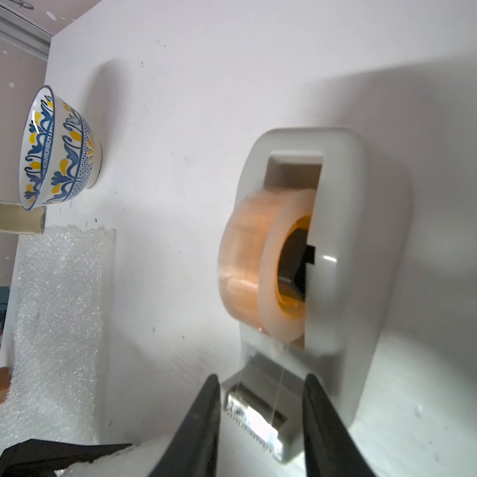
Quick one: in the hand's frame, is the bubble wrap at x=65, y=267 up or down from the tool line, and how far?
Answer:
Down: 9.3 cm.
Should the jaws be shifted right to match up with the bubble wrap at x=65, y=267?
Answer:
No.
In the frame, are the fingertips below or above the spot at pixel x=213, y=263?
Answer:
Below.
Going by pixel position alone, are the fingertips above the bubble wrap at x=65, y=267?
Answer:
No.
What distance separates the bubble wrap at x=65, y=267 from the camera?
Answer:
33.2 cm.
